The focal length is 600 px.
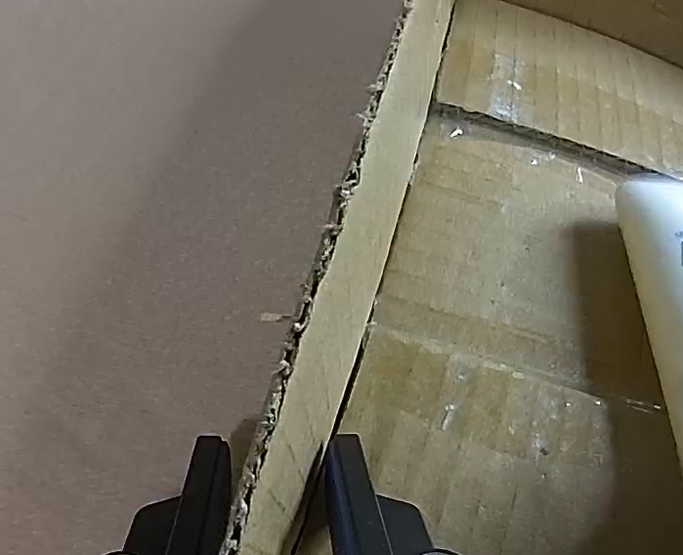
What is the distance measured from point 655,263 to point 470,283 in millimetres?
51

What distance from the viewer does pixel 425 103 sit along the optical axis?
0.17 m

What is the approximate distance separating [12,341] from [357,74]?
5.53 inches

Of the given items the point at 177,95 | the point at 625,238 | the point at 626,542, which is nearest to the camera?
the point at 626,542

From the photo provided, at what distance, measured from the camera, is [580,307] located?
0.16m

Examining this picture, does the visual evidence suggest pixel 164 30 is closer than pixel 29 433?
No

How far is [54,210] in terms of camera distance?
16.4 centimetres

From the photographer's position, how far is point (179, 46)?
203mm

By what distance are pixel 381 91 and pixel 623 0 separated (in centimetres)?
17.0

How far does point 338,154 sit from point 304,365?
0.359 ft

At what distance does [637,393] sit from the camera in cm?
14.4

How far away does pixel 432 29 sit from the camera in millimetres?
164

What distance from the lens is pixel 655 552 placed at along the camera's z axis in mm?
123

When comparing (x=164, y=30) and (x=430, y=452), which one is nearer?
(x=430, y=452)

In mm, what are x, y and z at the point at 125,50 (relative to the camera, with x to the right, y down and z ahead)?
(-78, -85, 201)

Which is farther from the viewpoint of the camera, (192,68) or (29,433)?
(192,68)

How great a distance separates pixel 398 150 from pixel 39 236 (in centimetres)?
10.4

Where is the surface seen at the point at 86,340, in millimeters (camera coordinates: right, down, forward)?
(-66, 16, 145)

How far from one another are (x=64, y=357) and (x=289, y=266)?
6.4 centimetres

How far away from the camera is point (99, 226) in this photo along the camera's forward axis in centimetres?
16.2

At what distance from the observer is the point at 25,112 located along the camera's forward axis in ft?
0.60

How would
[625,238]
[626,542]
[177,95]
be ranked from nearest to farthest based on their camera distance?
[626,542], [625,238], [177,95]

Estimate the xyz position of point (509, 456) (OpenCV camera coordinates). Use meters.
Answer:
(0.040, 0.041, 0.133)
